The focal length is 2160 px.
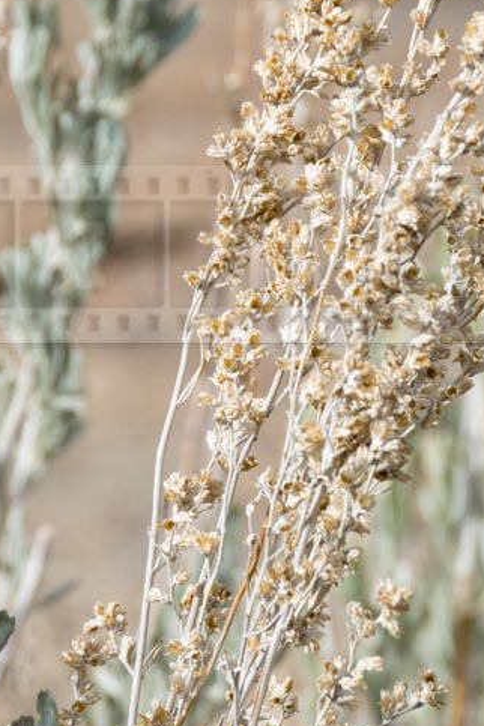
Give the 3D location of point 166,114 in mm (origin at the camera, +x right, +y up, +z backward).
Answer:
(-177, 576, -5003)

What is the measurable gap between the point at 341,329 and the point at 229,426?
58 mm

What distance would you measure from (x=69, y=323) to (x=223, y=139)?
0.54m

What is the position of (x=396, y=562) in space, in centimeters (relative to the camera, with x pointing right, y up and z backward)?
(12, -15, -165)

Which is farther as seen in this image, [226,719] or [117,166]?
[117,166]

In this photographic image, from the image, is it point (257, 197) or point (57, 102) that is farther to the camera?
point (57, 102)

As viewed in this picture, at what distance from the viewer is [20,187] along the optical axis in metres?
4.39

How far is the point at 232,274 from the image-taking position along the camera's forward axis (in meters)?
0.86

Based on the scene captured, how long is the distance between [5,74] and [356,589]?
350 centimetres

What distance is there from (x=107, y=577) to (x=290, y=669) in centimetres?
68

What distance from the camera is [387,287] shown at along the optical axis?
2.65 feet

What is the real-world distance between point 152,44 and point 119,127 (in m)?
0.06

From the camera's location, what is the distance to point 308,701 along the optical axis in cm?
217

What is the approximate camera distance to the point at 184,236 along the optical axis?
4.09 m

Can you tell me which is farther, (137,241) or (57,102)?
(137,241)

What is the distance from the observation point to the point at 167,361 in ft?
13.6

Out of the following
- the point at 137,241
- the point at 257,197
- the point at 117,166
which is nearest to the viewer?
the point at 257,197

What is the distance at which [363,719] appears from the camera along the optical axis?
201cm

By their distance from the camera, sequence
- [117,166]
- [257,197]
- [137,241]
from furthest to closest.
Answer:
[137,241]
[117,166]
[257,197]

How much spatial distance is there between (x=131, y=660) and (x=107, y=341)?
122 inches

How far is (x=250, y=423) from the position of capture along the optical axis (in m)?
0.85

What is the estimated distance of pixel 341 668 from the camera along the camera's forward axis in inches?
34.0

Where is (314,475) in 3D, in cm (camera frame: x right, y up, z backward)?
(3, -4, -83)
